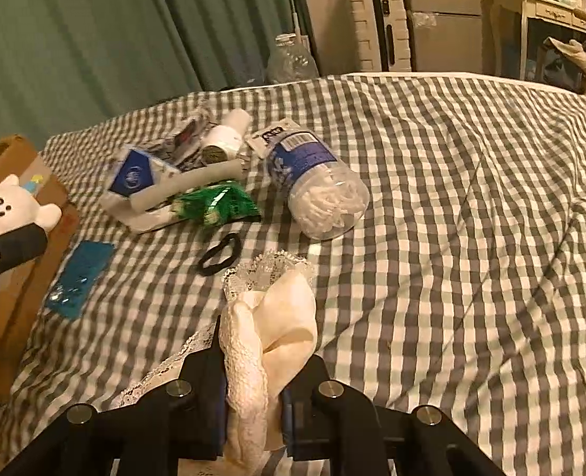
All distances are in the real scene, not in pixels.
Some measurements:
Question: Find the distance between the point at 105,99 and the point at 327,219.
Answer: 56.0 in

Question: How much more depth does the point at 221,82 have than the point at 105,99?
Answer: 33.2 in

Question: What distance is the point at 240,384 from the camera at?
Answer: 3.1 in

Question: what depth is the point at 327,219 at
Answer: 10.1 in

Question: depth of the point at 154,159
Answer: 12.4 in

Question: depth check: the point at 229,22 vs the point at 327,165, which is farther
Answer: the point at 229,22

